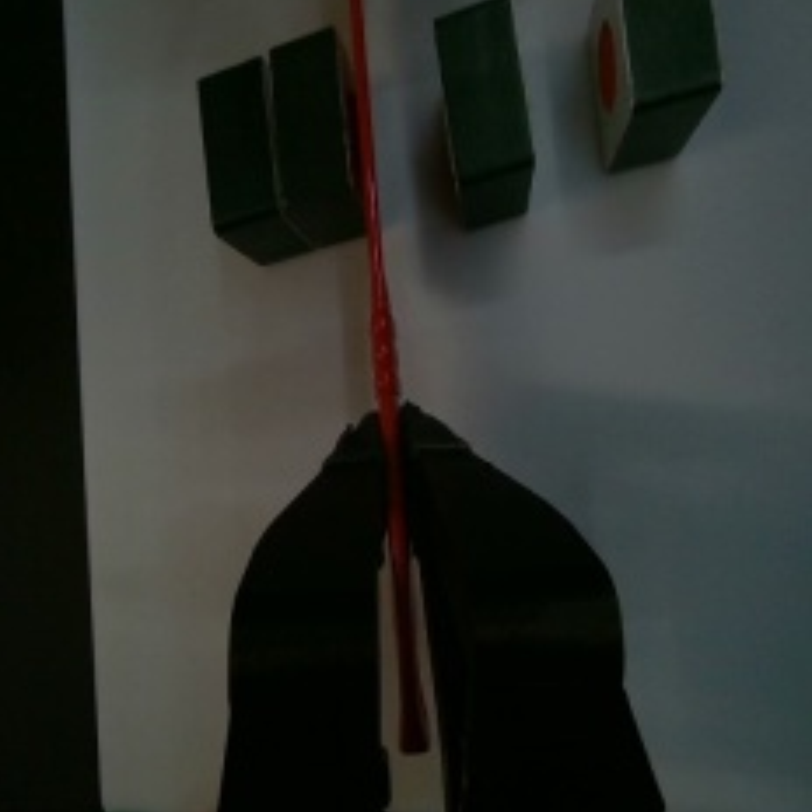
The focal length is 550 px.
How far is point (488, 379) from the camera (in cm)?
18.1
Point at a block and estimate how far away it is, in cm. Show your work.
Position in the image: (488, 113)
Edge pixels: (444, 116), (527, 105)
Apparent size = sqrt((527 - 444)**2 + (116 - 105)**2) = 84 px
Real size ~ 2.2 cm
Distance = focal length * real size / apparent size = 550 * 2.2 / 84 = 14.4 cm
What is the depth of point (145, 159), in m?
0.215
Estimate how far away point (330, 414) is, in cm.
19.3
